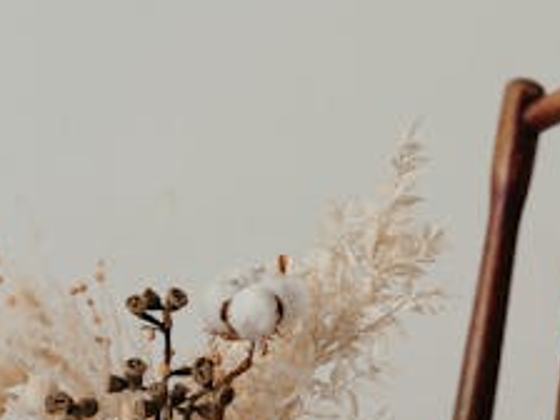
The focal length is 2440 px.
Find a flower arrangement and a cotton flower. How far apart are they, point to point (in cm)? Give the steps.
Flower arrangement: pixel (158, 403), depth: about 150.2 cm
Cotton flower: pixel (251, 303), depth: about 149.1 cm
Difference across the image: about 8.4 cm
Depth difference = 150.2 - 149.1 = 1.1 cm
Total distance = sqrt(difference across the image^2 + depth difference^2) = sqrt(8.4^2 + 1.1^2) = 8.5 cm
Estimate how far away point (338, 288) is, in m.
1.549
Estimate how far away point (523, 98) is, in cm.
193.3
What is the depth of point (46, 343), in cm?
154.3
